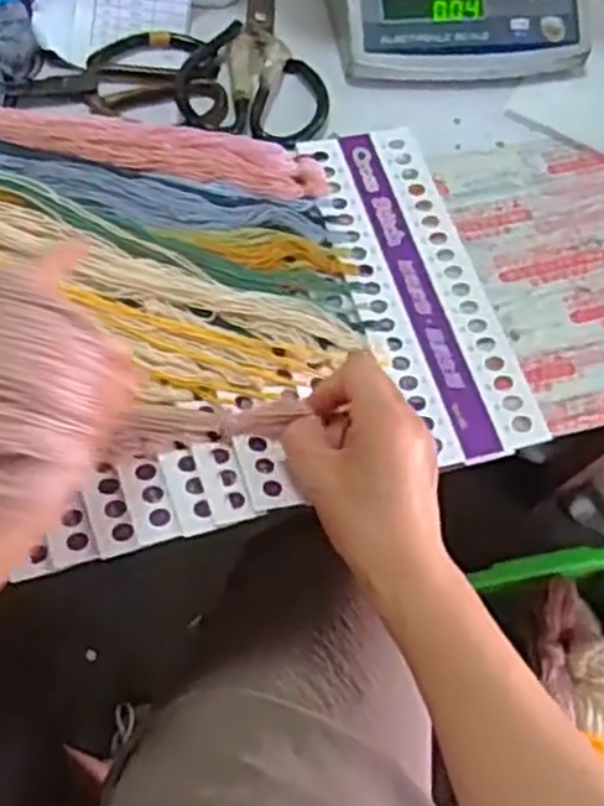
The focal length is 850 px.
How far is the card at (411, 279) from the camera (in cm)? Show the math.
Edge pixels: (340, 136), (490, 460)
Real size ≈ 23.0 cm
Size in pixels = sqrt((490 - 340)^2 + (460 - 136)^2) = 357 px
Distance from the camera = focal length * real size / size in pixels = 850 * 23.0 / 357 = 54.8 cm
